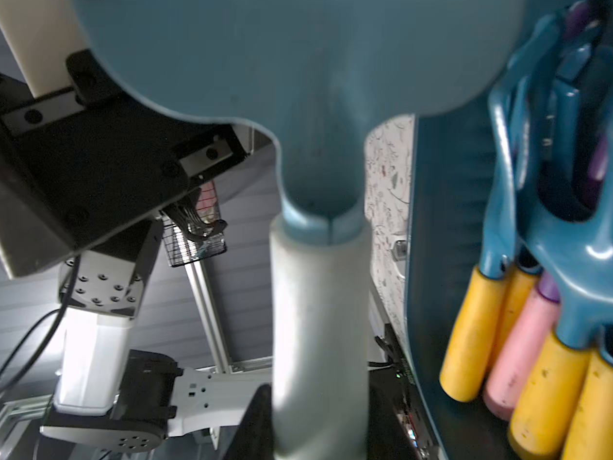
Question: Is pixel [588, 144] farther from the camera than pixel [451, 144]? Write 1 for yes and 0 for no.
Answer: 0

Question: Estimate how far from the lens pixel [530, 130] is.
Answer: The z-distance from the camera to pixel [530, 130] is 4.9 in.

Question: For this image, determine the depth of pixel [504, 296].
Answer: Relative to the camera, pixel [504, 296] sits at a depth of 6.8 in.

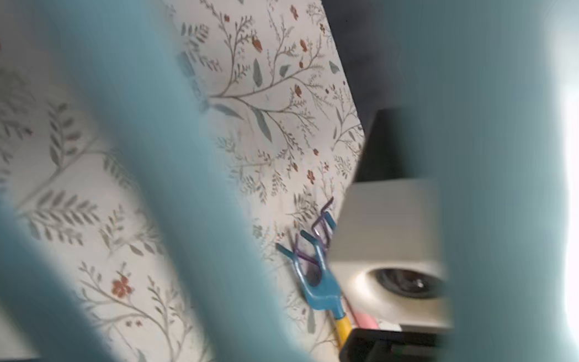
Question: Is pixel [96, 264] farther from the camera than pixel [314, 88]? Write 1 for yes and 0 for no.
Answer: 0

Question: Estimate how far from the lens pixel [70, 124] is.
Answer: The z-distance from the camera to pixel [70, 124] is 10.9 in.

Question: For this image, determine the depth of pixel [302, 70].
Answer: Relative to the camera, pixel [302, 70] sits at a depth of 20.6 in.

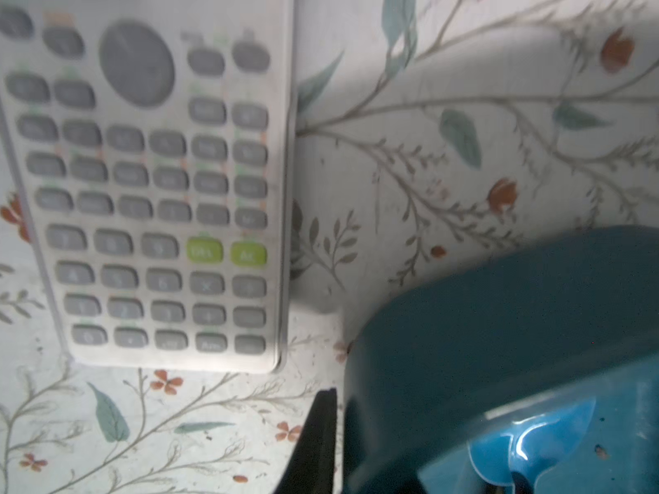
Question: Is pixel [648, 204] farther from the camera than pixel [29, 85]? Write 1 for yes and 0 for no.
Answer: 1

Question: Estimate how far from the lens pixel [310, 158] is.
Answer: The z-distance from the camera to pixel [310, 158] is 3.8 in.

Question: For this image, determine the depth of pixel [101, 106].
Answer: Relative to the camera, pixel [101, 106] sits at a depth of 3.1 in.

